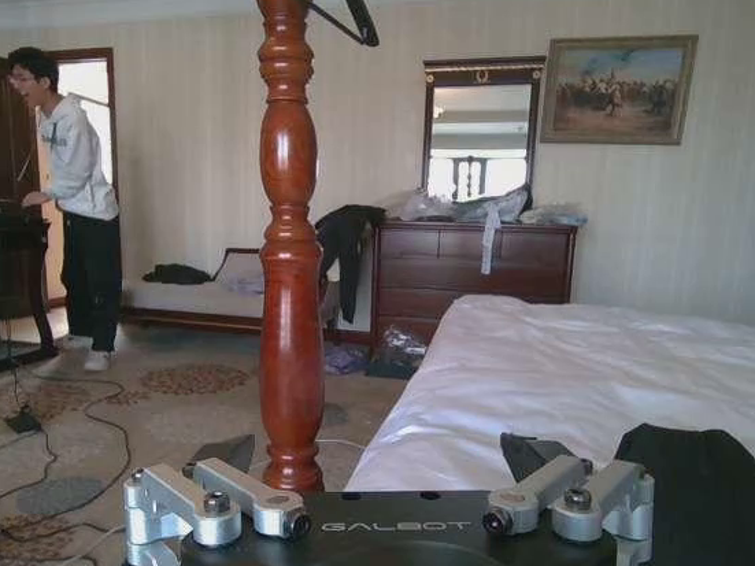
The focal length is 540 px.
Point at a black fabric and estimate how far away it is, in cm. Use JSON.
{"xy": [170, 273], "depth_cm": 393.6}
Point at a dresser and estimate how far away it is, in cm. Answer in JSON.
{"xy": [428, 262], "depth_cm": 323.2}
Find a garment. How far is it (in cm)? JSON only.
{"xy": [81, 191], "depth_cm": 293.0}
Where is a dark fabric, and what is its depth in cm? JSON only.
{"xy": [99, 307], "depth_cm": 302.8}
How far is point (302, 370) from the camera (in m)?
0.767
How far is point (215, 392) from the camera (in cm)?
270.7
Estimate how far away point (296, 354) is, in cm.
76.4
